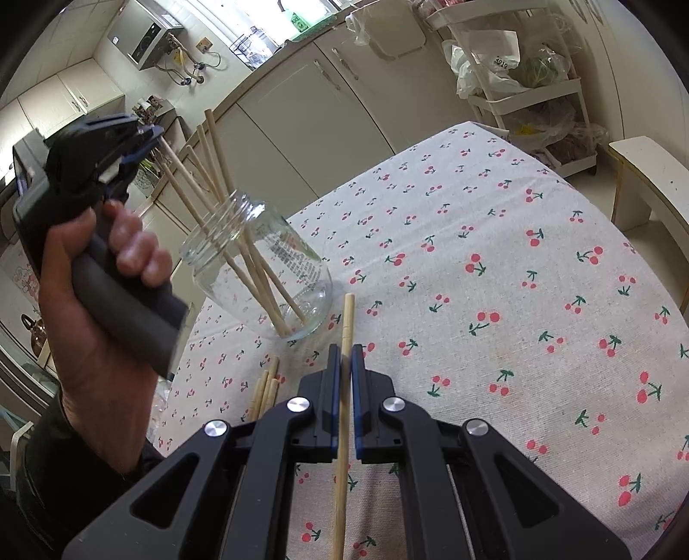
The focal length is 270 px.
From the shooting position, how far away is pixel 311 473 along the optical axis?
5.12 inches

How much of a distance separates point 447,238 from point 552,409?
141 mm

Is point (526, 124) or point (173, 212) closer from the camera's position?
point (526, 124)

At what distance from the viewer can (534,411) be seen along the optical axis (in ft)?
0.279

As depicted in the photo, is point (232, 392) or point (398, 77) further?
point (398, 77)

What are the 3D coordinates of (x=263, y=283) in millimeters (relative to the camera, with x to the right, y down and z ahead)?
(-57, -3, 174)

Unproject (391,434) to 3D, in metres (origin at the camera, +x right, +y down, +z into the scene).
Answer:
(0.014, 0.045, 0.072)

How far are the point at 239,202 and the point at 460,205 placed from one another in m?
0.171

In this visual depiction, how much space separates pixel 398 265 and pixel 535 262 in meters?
0.103

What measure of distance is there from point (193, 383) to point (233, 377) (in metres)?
0.092

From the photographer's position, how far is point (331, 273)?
24.9cm

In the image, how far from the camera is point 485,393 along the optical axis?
10.7 cm

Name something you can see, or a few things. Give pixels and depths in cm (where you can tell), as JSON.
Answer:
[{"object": "glass jar", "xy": [263, 269]}, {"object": "cherry-print tablecloth", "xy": [495, 280], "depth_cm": 14.1}]

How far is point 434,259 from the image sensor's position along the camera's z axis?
18.1 centimetres

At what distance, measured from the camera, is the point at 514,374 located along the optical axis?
103 millimetres

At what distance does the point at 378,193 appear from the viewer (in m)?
0.294

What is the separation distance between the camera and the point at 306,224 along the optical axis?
0.360 meters

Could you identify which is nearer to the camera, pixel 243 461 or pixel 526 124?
pixel 243 461
